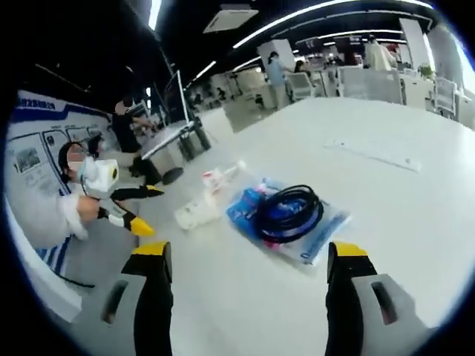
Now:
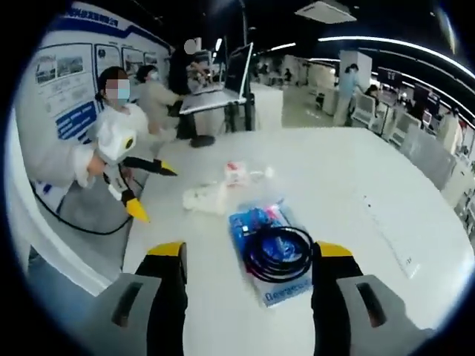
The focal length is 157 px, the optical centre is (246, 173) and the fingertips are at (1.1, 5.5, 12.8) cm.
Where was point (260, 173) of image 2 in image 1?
[235, 168]
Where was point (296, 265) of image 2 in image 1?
[308, 211]
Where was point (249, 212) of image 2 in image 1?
[241, 200]
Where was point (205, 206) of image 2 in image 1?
[201, 216]
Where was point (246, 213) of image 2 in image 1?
[239, 201]
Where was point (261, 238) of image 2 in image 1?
[265, 212]
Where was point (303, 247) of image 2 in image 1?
[306, 198]
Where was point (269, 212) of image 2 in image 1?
[259, 190]
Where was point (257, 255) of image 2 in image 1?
[270, 227]
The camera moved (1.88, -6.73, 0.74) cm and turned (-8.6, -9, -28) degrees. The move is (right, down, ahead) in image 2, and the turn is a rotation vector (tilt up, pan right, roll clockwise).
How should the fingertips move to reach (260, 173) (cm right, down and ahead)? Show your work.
Match in image 1: (235, 168)
Lens distortion: small
With the camera's turn undone = (235, 168) rotated by (8.6, 9, 28) degrees = (268, 146)
Shift in y = 146 − 173 = -27 px
Pixels from centre = 146 − 173 = -27 px
Depth = (focal length × move down − pixels from centre × move ahead) ÷ shift = (157 × (-6.73) − (-27) × 0.74) ÷ (-27) = (-1056.61 − (-19.98)) ÷ (-27) = -1036.63 ÷ (-27) = 38.4 cm
Right of the camera ≈ 3.6 cm
Down from the camera ≈ 0.1 cm
Offset = (right, down, depth) − fingertips = (3.6, 0.1, 38.4) − (1.1, 5.5, 12.8) = (2.5, -5.4, 25.6) cm
Would closing now pinch that exact spot? no
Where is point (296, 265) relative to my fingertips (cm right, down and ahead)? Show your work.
Match in image 1: (308, 211)
Lens distortion: too large to triangulate
Estimated depth ≈ 18.6 cm
Right of the camera ≈ 7.1 cm
Down from the camera ≈ 13.0 cm
Offset = (right, down, depth) − fingertips = (7.1, 13.0, 18.6) − (1.1, 5.5, 12.8) = (6.0, 7.5, 5.8) cm
Would closing now pinch that exact spot? no
